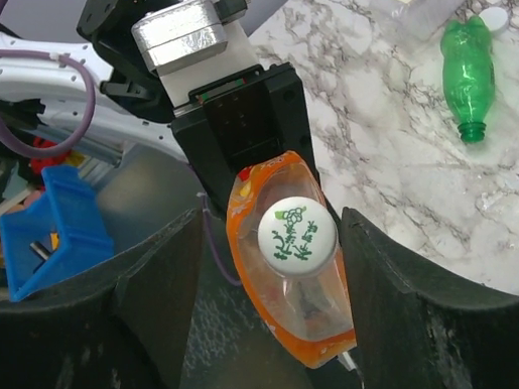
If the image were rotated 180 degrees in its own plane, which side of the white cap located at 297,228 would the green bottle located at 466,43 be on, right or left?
Left.
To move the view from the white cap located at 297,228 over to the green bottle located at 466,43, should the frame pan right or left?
Right.
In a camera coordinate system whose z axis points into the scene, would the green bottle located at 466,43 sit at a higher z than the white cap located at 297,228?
Yes.
